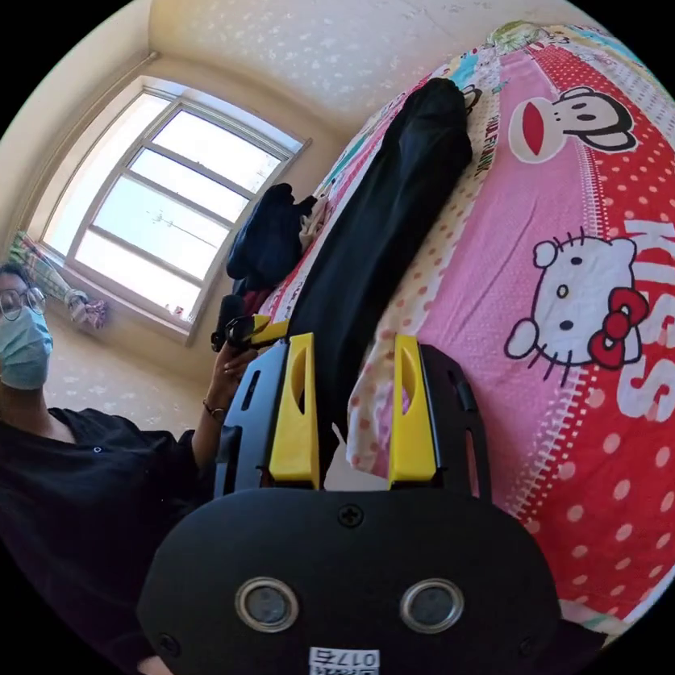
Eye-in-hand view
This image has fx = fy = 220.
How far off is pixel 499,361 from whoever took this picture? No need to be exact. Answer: 9 centimetres
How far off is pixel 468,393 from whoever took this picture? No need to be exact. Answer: 8 centimetres
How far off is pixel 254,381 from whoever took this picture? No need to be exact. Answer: 9 centimetres
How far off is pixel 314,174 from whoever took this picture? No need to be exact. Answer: 138 centimetres
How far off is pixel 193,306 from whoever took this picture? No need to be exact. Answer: 132 centimetres
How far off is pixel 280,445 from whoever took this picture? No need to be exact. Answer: 7 centimetres
